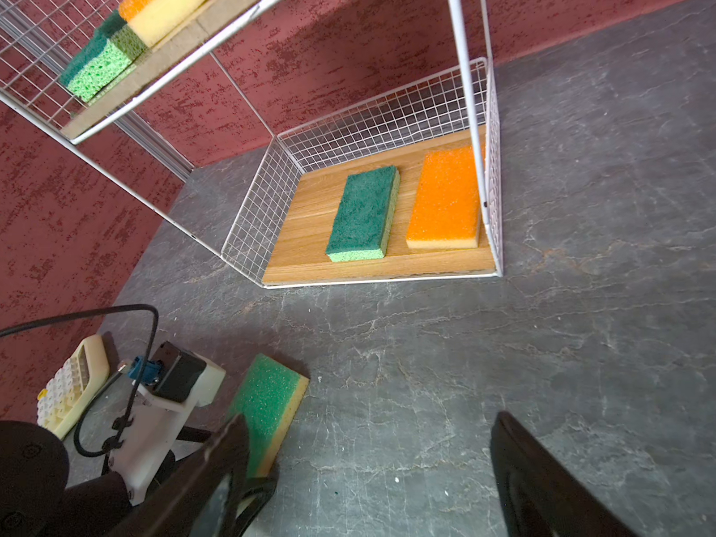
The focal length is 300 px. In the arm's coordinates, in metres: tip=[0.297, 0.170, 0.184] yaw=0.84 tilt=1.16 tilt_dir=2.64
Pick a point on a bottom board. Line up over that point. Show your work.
Bottom board: pixel (300, 263)
Going straight down, the gripper lands at: (472, 470)
Gap right in the picture: about -0.166 m
Gap up in the picture: about 0.214 m
Picture right, in the arm's axes = (cos(yaw), sin(yaw)) = (cos(0.84), sin(0.84)) = (0.667, 0.745)
Picture up, in the arm's axes = (-sin(yaw), cos(yaw)) = (-0.745, 0.667)
Move = gap right * picture right + gap up * picture up = -0.166 * (0.667, 0.745) + 0.214 * (-0.745, 0.667) = (-0.270, 0.019) m
Goal = tip + move = (0.297, 0.170) + (-0.270, 0.019) = (0.027, 0.189) m
Distance to move = sqrt((-0.270)^2 + 0.019^2) = 0.271 m
Lined up before moving (within 0.02 m)? 0.271 >= 0.02, so no
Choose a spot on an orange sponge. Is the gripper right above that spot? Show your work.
Orange sponge: pixel (446, 215)
Going straight down, the gripper lands at: (472, 470)
Gap right in the picture: about 0.025 m (as if seen from straight overhead; perspective puts the point's pixel left of the landing spot)
Gap up in the picture: about 0.194 m
Picture right, in the arm's axes = (cos(yaw), sin(yaw)) = (cos(0.84), sin(0.84)) = (0.667, 0.745)
Picture up, in the arm's axes = (-sin(yaw), cos(yaw)) = (-0.745, 0.667)
Move = gap right * picture right + gap up * picture up = 0.025 * (0.667, 0.745) + 0.194 * (-0.745, 0.667) = (-0.128, 0.148) m
Goal = tip + move = (0.297, 0.170) + (-0.128, 0.148) = (0.169, 0.318) m
Distance to move = sqrt((-0.128)^2 + 0.148^2) = 0.196 m
Lined up (within 0.02 m)? 0.196 >= 0.02, so no
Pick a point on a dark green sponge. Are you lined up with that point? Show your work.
Dark green sponge: pixel (368, 202)
Going straight down, the gripper lands at: (472, 470)
Gap right in the picture: about -0.059 m
Gap up in the picture: about 0.250 m
Picture right, in the arm's axes = (cos(yaw), sin(yaw)) = (cos(0.84), sin(0.84)) = (0.667, 0.745)
Picture up, in the arm's axes = (-sin(yaw), cos(yaw)) = (-0.745, 0.667)
Move = gap right * picture right + gap up * picture up = -0.059 * (0.667, 0.745) + 0.250 * (-0.745, 0.667) = (-0.226, 0.123) m
Goal = tip + move = (0.297, 0.170) + (-0.226, 0.123) = (0.071, 0.293) m
Distance to move = sqrt((-0.226)^2 + 0.123^2) = 0.257 m
Lined up (within 0.02 m)? 0.257 >= 0.02, so no
